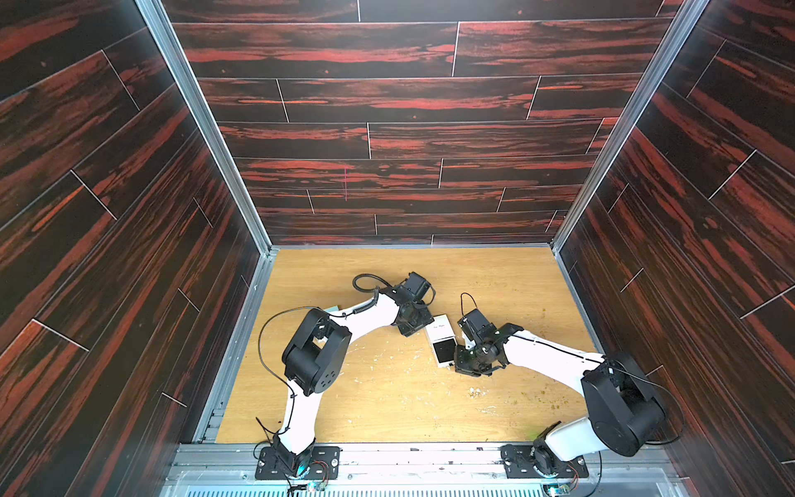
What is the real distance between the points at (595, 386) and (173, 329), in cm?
90.9
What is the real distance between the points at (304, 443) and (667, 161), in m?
1.072
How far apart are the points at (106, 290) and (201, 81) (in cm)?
58.1
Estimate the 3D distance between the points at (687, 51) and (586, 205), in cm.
45.3
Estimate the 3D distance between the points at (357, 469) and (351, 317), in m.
0.442
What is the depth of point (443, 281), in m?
1.120
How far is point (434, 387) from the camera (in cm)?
87.7
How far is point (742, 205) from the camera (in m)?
0.582
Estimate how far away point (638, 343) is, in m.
0.836
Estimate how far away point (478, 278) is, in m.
1.135
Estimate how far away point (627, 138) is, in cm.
88.2
